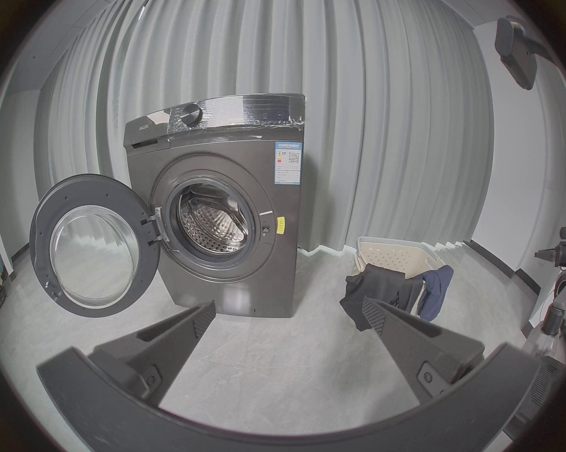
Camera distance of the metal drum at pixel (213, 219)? about 30.4 inches
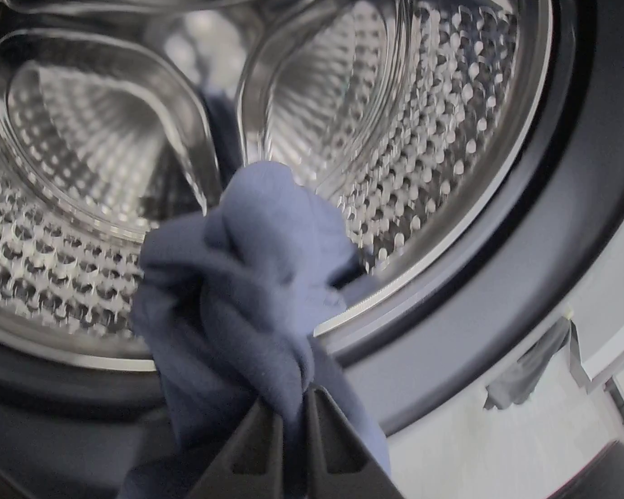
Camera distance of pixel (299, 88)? about 9.4 inches
